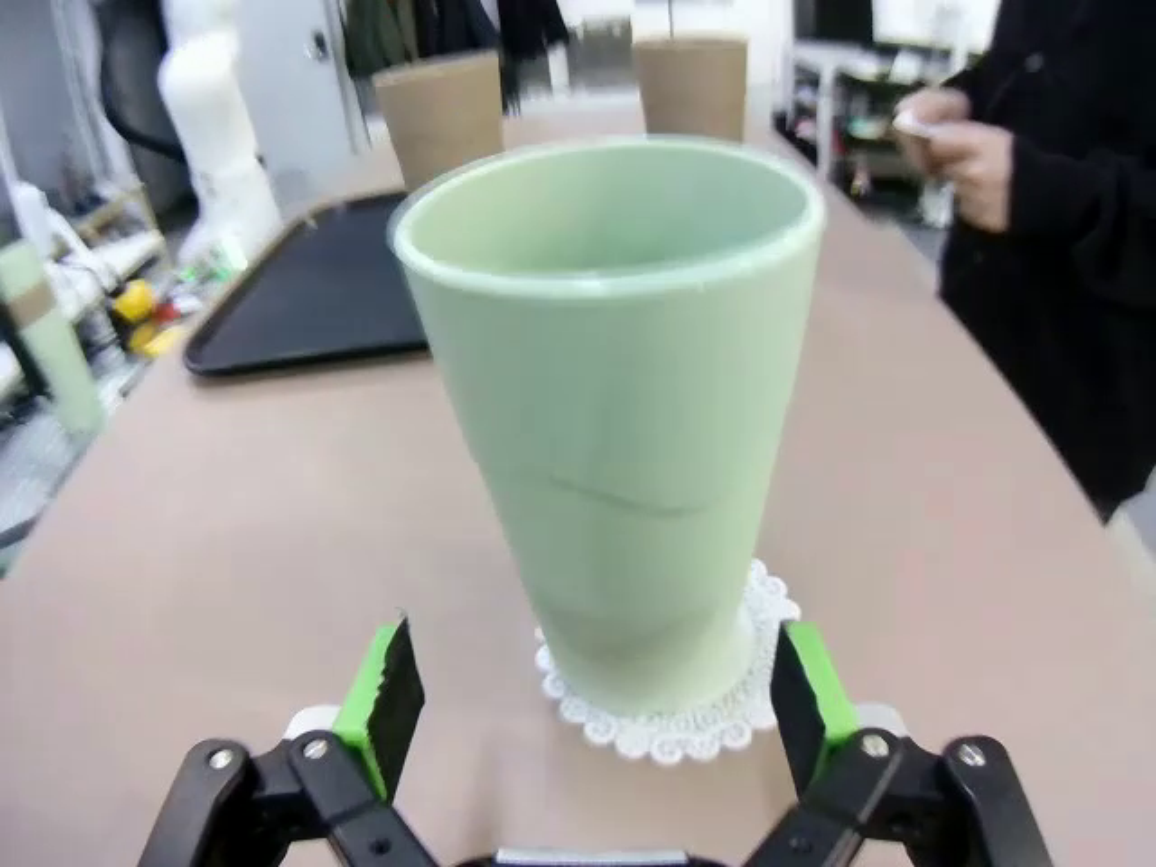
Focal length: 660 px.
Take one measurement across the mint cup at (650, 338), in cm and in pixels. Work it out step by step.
Actual span ≈ 12.5 cm
Edge pixels: (578, 142), (742, 588)
Span in the image = sqrt((742 - 578)^2 + (588 - 142)^2) = 475 px
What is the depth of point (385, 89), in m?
0.367
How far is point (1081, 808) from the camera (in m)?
0.150
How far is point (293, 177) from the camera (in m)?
3.876
